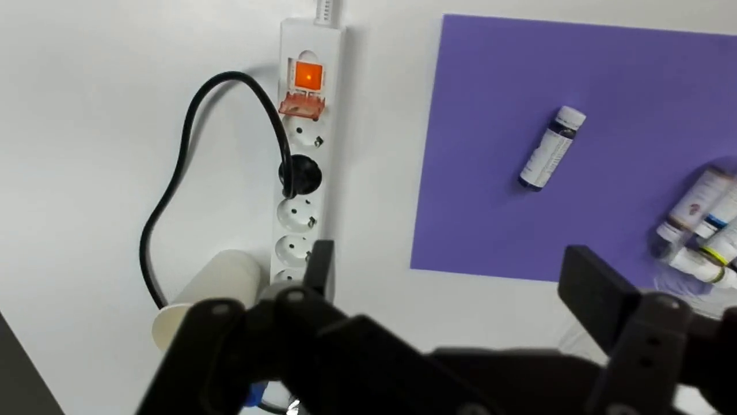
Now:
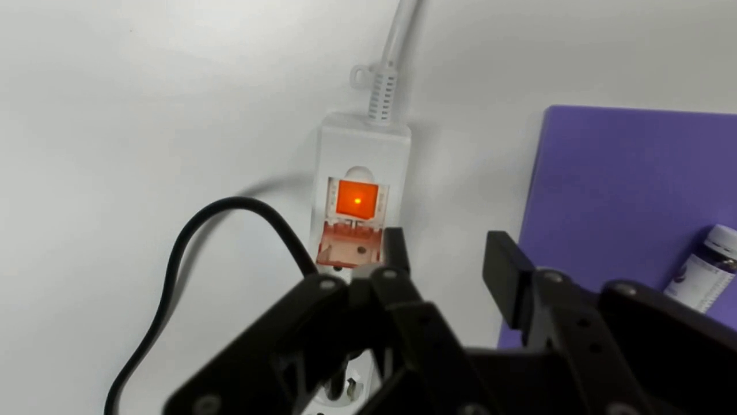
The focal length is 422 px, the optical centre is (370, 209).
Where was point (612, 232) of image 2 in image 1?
[494, 111]
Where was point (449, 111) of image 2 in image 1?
[375, 16]
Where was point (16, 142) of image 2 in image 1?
[75, 33]
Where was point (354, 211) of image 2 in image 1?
[307, 84]
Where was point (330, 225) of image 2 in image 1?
[291, 94]
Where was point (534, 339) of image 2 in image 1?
on the gripper
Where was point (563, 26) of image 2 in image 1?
out of view
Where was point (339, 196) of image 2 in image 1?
[297, 73]
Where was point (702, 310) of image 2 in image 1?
[549, 168]
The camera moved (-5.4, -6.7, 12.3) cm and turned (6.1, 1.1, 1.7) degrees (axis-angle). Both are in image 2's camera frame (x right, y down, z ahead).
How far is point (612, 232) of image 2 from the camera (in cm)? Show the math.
Match in image 1: (494, 111)
Lens distortion: small
With the camera's turn undone = (494, 111) rotated by (-6.1, -1.1, -1.7) degrees = (481, 154)
Disparity in x = 481 - 612 = -131 px
Pixels from centre = 481 - 370 = 111 px
Depth = (focal length × move right - pixels from centre × move ahead) / disparity = (422 × (-5.4) - 111 × 12.3) / (-131) = (-2278.8 - 1365.3) / (-131) = -3644.1 / (-131) = 27.8 cm
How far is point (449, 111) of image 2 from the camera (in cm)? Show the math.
Match in image 1: (375, 16)
Lens distortion: small
With the camera's turn undone = (375, 16) rotated by (-6.1, -1.1, -1.7) degrees = (362, 68)
Disparity in x = 362 - 449 = -87 px
Pixels from centre = 362 - 370 = -8 px
Depth = (focal length × move right - pixels from centre × move ahead) / disparity = (422 × (-5.4) - (-8) × 12.3) / (-87) = (-2278.8 - (-98.4)) / (-87) = -2180.4 / (-87) = 25.1 cm
